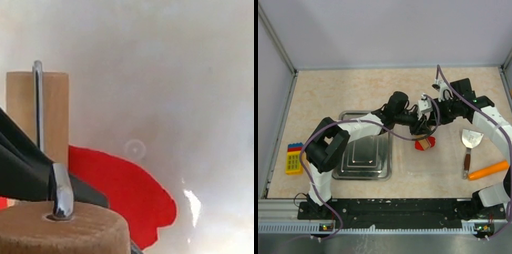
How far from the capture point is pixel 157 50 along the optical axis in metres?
0.277

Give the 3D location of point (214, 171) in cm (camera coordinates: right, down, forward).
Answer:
(4.9, 2.5, 27.7)

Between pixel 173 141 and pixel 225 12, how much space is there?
0.074 meters

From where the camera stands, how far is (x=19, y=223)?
90mm

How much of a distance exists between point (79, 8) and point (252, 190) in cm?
14.2

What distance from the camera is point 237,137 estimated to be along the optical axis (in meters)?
0.272

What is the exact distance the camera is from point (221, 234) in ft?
0.920

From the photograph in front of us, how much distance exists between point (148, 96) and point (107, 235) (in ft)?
0.649

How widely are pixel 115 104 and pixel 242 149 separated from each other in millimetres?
75

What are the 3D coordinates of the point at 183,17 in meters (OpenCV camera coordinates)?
(0.030, -0.059, 0.271)

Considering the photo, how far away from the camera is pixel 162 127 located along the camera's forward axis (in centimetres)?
28.1

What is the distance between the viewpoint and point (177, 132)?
279 millimetres

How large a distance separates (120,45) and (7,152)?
0.529 feet

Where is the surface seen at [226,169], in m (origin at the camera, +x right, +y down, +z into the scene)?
(0.055, 0.024, 0.276)

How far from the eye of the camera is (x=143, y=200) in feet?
0.854

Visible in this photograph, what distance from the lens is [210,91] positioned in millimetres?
273

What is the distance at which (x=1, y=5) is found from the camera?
0.293 meters

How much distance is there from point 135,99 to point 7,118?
0.412ft
